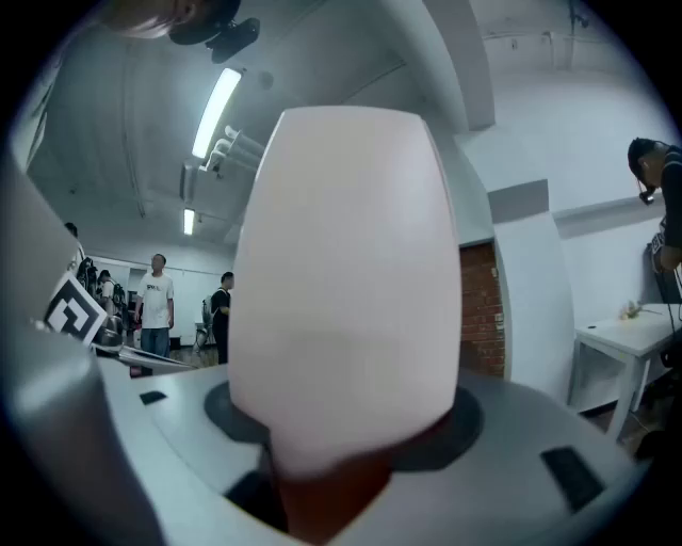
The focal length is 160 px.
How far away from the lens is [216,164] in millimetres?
1515

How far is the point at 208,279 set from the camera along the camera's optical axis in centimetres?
369.6

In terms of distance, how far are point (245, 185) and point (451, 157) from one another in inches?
120.97

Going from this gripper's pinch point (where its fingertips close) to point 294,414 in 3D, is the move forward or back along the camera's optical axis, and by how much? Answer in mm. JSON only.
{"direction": "back", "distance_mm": 57}

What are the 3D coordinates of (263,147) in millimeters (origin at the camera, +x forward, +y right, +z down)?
(1542, -955, -1507)

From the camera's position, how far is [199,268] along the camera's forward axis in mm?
3587

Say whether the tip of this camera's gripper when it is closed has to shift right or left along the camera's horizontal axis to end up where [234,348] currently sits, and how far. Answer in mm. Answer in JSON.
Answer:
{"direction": "left", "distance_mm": 36}

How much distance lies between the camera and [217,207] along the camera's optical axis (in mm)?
2734

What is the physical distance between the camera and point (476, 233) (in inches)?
34.26

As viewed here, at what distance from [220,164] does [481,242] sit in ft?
9.516

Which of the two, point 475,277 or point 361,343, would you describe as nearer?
point 361,343

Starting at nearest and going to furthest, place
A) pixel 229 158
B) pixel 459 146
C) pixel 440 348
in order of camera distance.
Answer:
pixel 440 348
pixel 459 146
pixel 229 158

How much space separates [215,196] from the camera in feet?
7.781

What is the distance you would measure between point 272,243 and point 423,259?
5.5 cm

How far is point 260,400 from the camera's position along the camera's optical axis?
0.050 m

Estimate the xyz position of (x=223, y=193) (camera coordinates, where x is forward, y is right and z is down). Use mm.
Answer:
(2396, -2208, -1457)

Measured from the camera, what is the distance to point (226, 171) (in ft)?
6.119

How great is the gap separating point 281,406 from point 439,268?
79mm

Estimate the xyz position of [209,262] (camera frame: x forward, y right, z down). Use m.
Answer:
(3.848, -3.834, -0.273)

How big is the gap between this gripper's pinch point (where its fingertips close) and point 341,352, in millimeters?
62

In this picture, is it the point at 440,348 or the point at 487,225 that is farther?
the point at 487,225

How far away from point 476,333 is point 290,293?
1.344 meters

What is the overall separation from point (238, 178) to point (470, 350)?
358.7cm

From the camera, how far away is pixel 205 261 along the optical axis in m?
3.754

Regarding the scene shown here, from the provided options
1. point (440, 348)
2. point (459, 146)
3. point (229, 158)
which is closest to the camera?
point (440, 348)

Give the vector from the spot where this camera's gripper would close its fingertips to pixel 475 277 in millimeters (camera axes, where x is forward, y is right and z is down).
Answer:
(848, 954, -14)

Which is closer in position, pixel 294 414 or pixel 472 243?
pixel 294 414
